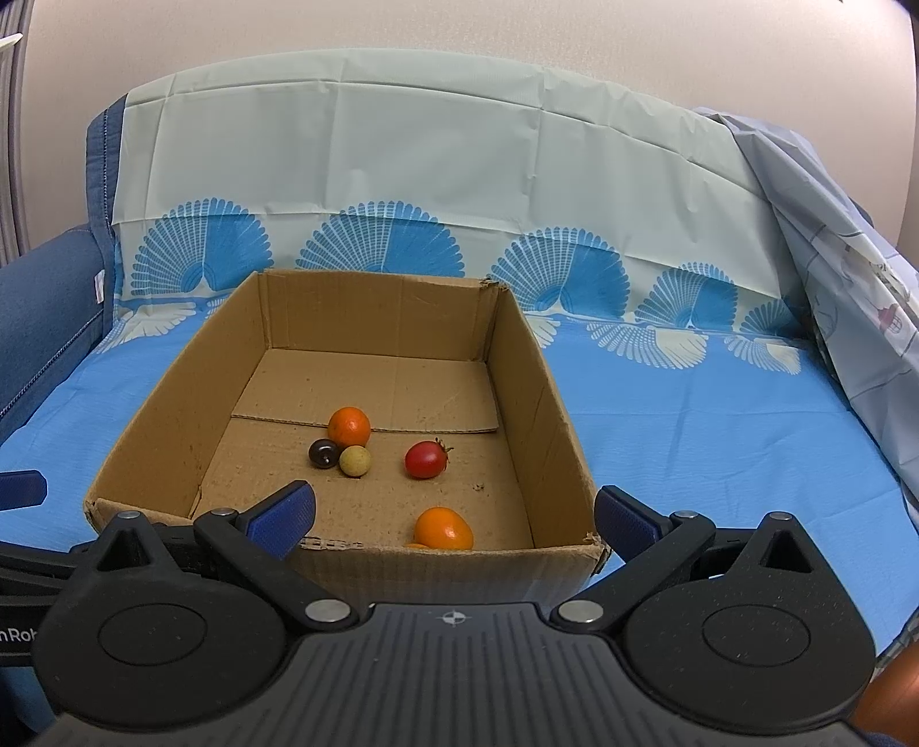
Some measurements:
> Planning a pinch grasp on the red tomato: how wide is it?
35 mm
> How far away from the viewer does the pale yellow fruit sit?
344 mm
> Depth to the red tomato, please.
347 mm
